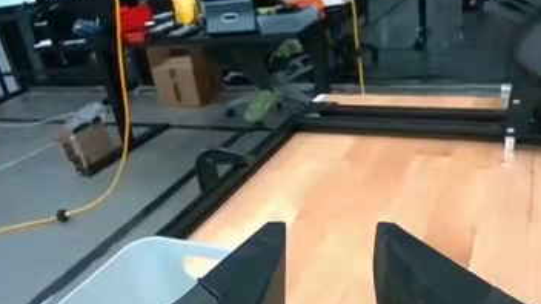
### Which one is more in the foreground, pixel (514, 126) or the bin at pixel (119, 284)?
The closer one is the bin at pixel (119, 284).

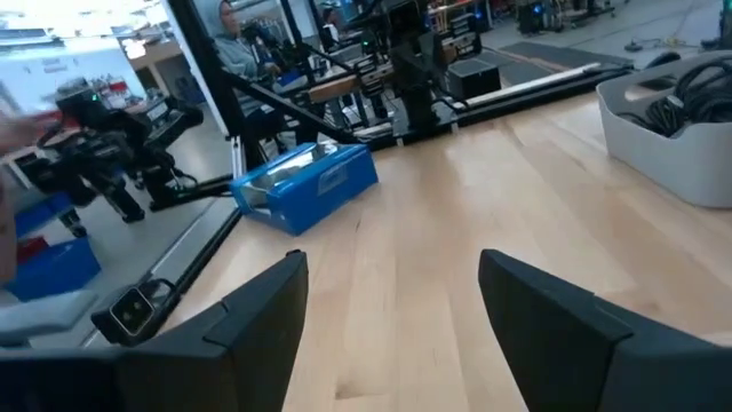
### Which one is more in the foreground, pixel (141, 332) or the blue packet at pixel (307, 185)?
The closer one is pixel (141, 332).

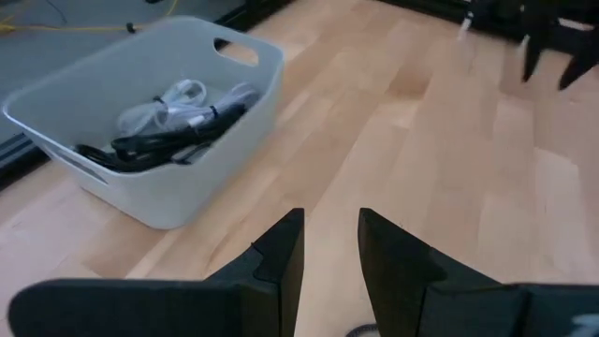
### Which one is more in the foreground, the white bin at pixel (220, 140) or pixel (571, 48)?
The closer one is the white bin at pixel (220, 140).

